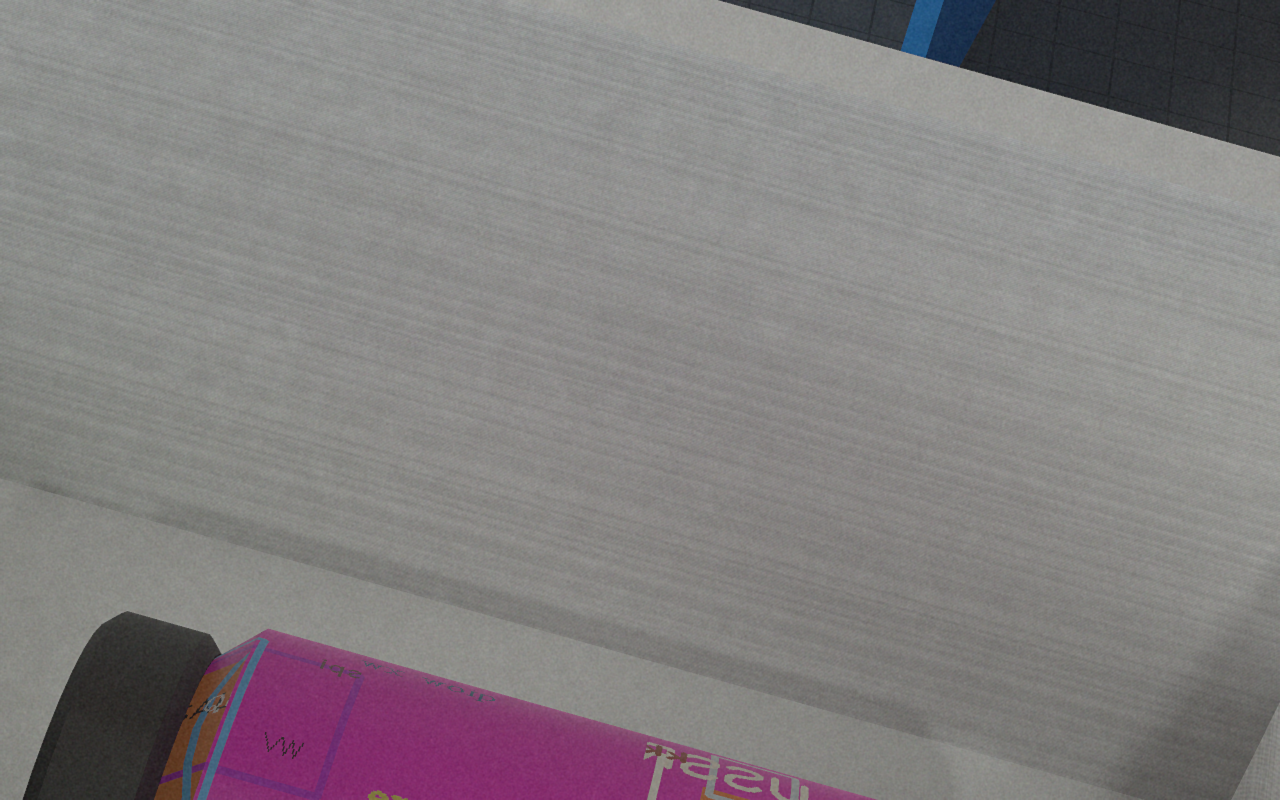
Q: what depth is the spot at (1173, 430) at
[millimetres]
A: It's roughly 487 millimetres from the lens.
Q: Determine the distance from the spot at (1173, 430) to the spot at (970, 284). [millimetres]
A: Straight line: 36 millimetres.
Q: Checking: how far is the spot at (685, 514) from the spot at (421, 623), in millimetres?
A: Somewhere around 47 millimetres.
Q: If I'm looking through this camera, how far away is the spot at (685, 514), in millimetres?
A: About 517 millimetres from the camera.
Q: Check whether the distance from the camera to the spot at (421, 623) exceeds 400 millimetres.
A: yes
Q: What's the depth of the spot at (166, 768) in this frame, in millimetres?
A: Somewhere near 432 millimetres.
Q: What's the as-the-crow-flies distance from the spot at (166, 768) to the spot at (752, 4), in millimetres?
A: About 1736 millimetres, straight-line.
